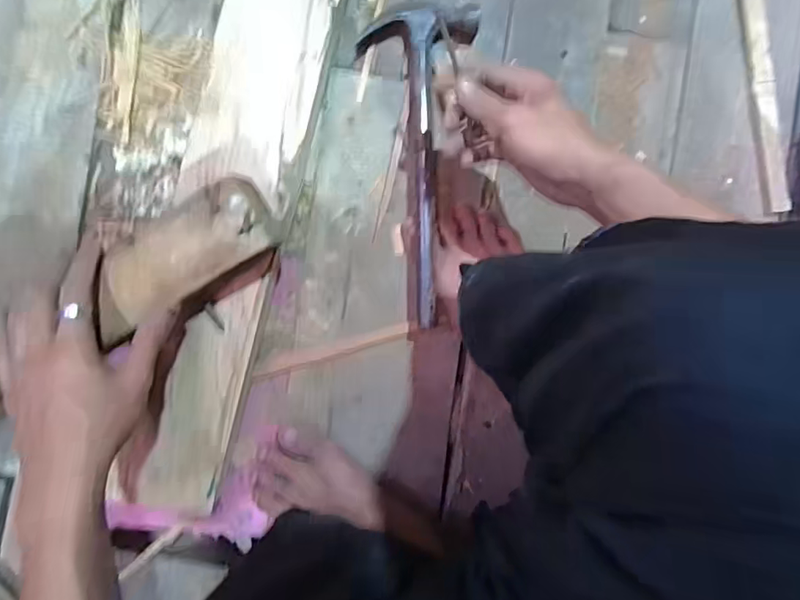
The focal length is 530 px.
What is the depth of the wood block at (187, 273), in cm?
42.3
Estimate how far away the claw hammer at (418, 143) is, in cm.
53.6
